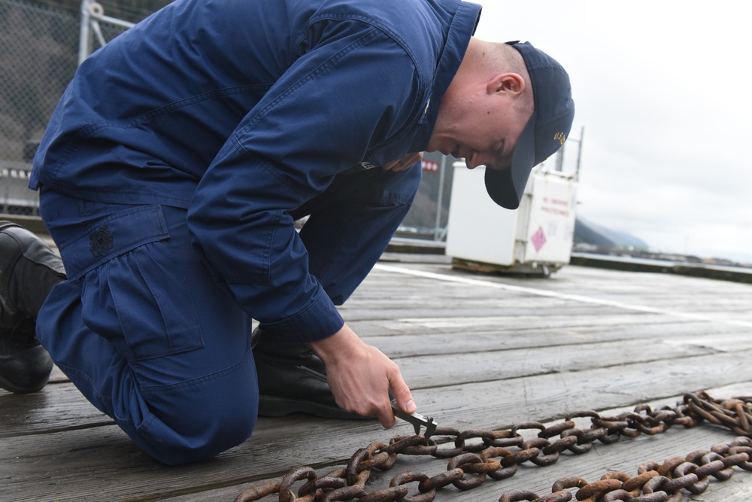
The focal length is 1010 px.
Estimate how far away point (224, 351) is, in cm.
140.9
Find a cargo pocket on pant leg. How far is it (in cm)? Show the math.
Pixel: (136, 286)
Edges: (109, 217), (165, 355)
Size in the image = sqrt((165 - 109)**2 + (355 - 217)**2) = 149 px
Physical size ~ 20.4 cm
Distance from the camera = focal length * physical size / size in the image = 1010 * 20.4 / 149 = 138.3 cm
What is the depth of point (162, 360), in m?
1.38
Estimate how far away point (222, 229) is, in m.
1.29
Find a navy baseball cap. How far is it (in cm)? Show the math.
Pixel: (537, 127)
Edges: (508, 208), (555, 61)
Size in the image = sqrt((555 - 508)**2 + (208 - 61)**2) = 154 px
Physical size ~ 23.7 cm
Distance from the camera = focal length * physical size / size in the image = 1010 * 23.7 / 154 = 155.4 cm
